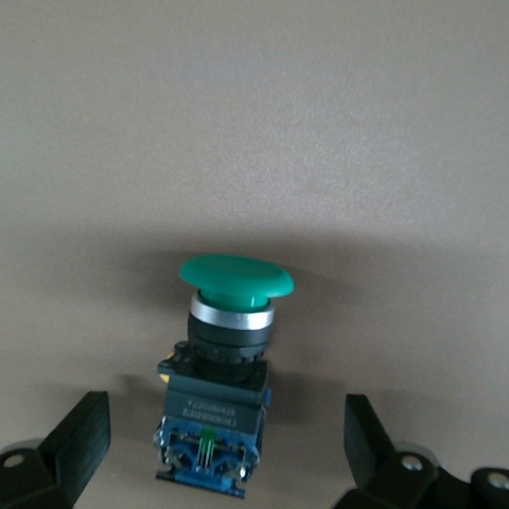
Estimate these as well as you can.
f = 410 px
Query: Give me the range from the camera to the button. Measure in cm. Tell me briefly.
Result: The camera is 13.6 cm from the button.
Query: How long is the button physically in cm? Tell me briefly.
Result: Best guess, 3.9 cm.
